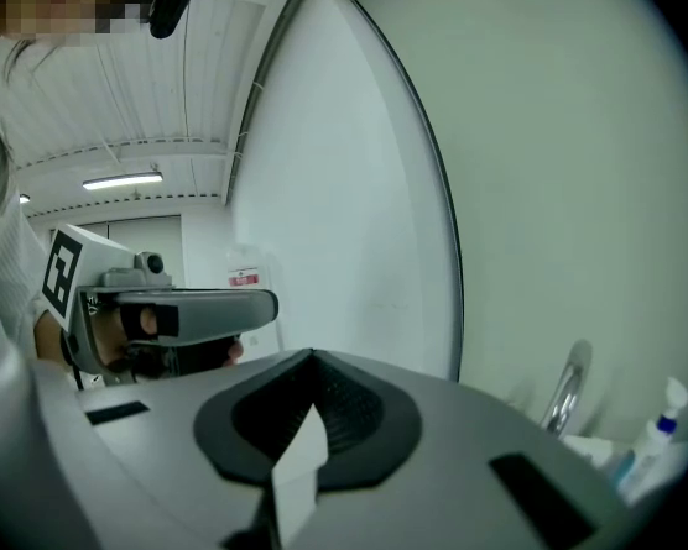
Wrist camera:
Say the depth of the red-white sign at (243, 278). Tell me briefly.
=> I'd estimate 40.7 inches.
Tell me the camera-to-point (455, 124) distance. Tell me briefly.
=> It's about 14.0 inches away.
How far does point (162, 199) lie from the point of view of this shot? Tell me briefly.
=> I'd say 99.2 inches.
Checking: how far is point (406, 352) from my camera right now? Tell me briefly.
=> About 16.1 inches.
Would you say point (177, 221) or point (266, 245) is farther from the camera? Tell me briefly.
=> I think point (177, 221).
